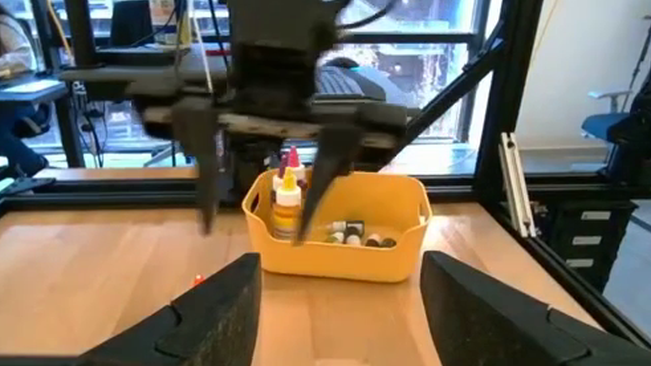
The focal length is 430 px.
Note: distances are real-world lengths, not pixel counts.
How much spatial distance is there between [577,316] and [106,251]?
0.531 meters

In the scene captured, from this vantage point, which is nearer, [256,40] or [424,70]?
[256,40]

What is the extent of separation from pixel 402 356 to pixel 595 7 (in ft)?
11.033

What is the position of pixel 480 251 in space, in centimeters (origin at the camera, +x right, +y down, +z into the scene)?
(19.4, 8.7, 55.3)

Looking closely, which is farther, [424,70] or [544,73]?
[424,70]

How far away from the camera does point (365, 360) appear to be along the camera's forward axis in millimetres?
375

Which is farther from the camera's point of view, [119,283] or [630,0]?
[630,0]

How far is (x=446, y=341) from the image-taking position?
9.3cm

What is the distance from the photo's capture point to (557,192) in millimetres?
687

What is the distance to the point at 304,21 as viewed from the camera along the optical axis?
0.252 metres

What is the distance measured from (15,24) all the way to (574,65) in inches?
135.86

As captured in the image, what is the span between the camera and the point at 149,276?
0.472 meters

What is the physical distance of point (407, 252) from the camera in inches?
18.10

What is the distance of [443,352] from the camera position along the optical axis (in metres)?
0.094

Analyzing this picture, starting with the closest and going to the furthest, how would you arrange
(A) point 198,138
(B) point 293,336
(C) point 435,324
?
(C) point 435,324 → (A) point 198,138 → (B) point 293,336

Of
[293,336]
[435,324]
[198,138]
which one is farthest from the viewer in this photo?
[293,336]

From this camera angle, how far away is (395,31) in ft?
10.853

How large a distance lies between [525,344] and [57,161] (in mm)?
2679

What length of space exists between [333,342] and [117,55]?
843mm

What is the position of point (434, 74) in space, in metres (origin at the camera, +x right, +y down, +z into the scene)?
(0.844, -0.844, 3.465)

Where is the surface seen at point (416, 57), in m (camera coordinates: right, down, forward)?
(0.698, -0.964, 3.403)

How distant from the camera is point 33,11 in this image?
8.472 feet

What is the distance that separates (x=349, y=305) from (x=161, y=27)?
1095mm
